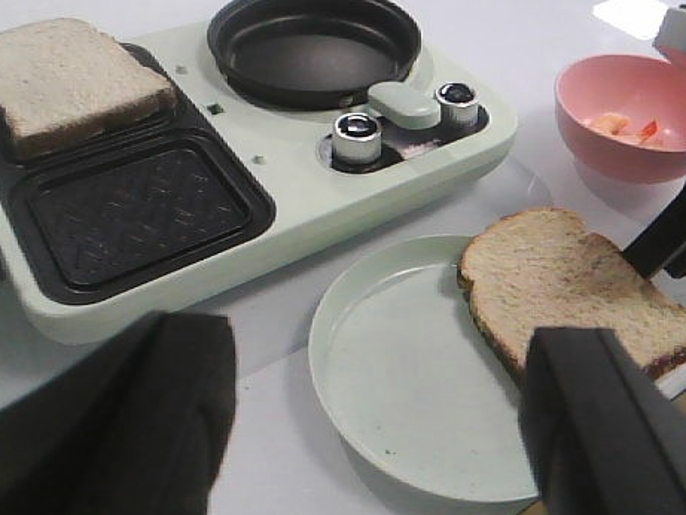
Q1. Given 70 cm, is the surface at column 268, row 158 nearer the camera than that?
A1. yes

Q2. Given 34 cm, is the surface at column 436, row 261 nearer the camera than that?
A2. no

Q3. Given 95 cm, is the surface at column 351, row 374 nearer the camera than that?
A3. yes

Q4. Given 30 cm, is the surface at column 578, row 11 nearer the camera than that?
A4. no

